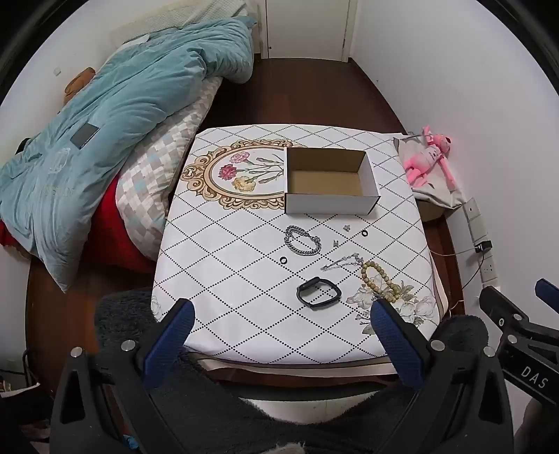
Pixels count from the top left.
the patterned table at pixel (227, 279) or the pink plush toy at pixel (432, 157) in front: patterned table
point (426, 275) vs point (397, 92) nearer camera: point (426, 275)
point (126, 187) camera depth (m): 0.401
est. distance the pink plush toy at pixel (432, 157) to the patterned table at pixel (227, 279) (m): 0.942
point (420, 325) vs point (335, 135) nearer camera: point (420, 325)
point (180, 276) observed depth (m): 0.366
